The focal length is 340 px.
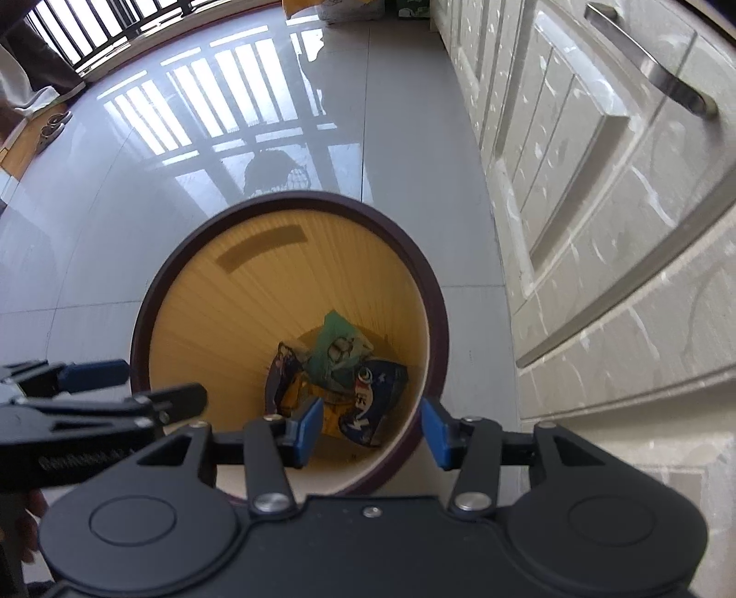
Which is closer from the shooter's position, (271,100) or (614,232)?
(614,232)

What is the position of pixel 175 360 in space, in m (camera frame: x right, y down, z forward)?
(-0.182, 0.037, 0.270)

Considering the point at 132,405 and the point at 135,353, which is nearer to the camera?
the point at 132,405

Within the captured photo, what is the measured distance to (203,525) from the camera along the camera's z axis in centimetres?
4.6

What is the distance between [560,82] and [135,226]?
0.83m

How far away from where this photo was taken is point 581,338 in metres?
0.23

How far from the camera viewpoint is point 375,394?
0.38 metres

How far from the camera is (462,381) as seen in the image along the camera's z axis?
1.502ft

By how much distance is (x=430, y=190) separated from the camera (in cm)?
57.2

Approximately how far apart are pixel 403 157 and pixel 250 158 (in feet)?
1.09

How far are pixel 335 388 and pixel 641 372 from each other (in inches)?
13.60

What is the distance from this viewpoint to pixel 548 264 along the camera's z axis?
0.28 metres

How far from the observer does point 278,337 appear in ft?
1.44

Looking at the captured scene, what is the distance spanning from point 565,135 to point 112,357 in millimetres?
768

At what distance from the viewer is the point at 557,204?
0.819 feet

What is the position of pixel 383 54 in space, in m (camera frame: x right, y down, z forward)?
(0.021, -0.748, 0.756)

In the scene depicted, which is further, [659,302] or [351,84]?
[351,84]

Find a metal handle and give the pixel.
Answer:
(652, 74)
